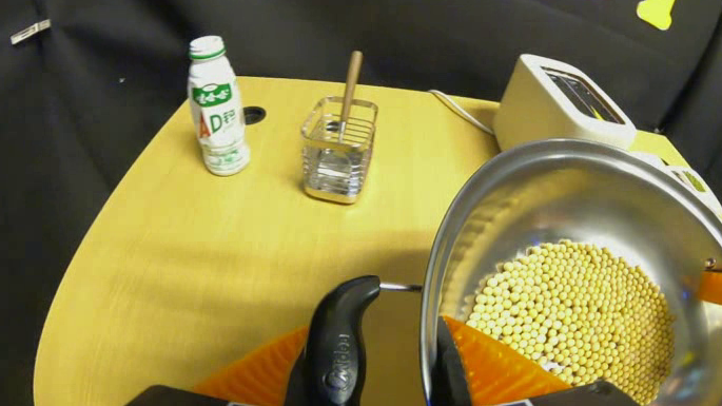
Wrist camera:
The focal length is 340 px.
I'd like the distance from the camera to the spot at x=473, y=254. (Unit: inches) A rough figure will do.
around 7 inches
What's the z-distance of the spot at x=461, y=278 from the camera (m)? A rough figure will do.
around 0.18 meters
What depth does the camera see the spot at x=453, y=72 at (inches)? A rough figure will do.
around 29 inches
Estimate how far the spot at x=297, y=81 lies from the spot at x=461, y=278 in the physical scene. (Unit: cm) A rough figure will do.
around 61 centimeters
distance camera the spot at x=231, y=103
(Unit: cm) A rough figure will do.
around 37 centimeters
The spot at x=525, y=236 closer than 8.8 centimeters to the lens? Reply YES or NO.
NO
